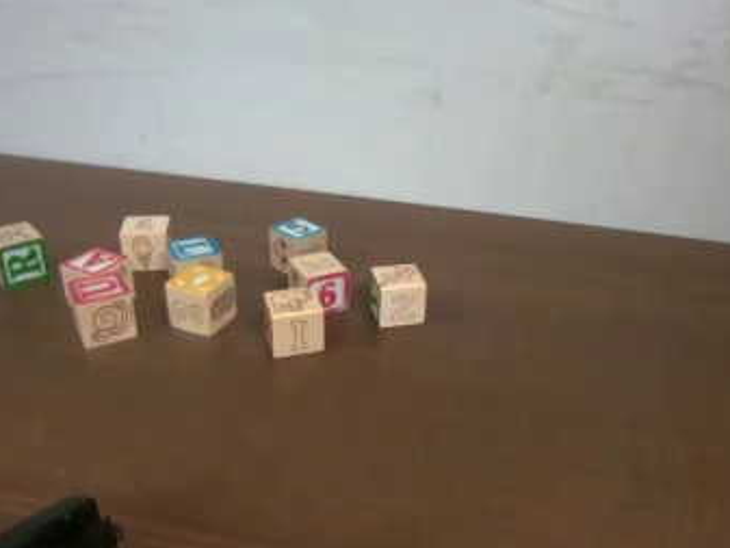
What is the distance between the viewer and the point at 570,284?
0.51 m

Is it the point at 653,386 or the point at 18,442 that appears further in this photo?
the point at 653,386

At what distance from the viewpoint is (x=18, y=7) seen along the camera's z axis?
63.2 cm

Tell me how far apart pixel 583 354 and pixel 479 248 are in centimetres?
15.4

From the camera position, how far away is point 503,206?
621 millimetres

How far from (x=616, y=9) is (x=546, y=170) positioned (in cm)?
14.0

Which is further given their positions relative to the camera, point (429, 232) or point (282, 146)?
point (282, 146)

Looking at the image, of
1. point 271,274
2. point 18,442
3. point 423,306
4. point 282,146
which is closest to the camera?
point 18,442

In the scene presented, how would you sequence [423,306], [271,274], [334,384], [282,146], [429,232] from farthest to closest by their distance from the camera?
[282,146]
[429,232]
[271,274]
[423,306]
[334,384]

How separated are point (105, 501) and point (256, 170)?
1.260ft

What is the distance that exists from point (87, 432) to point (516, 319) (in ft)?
0.88

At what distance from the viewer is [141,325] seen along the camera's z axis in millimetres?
454

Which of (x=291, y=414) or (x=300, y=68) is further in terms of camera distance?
(x=300, y=68)

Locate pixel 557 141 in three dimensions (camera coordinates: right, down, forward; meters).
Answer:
(0.164, -0.112, 0.581)

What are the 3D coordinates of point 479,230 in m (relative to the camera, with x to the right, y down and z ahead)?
(0.099, -0.037, 0.594)

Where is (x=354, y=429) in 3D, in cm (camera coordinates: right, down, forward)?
(-0.5, 8.2, 37.2)

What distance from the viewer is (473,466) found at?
34.8 cm

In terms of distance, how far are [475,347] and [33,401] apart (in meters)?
0.25

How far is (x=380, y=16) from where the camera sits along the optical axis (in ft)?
1.86

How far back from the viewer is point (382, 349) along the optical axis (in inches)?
17.14

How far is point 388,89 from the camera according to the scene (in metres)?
0.59

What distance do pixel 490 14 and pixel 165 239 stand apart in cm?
29.9

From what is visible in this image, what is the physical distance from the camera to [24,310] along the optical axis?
0.47 metres
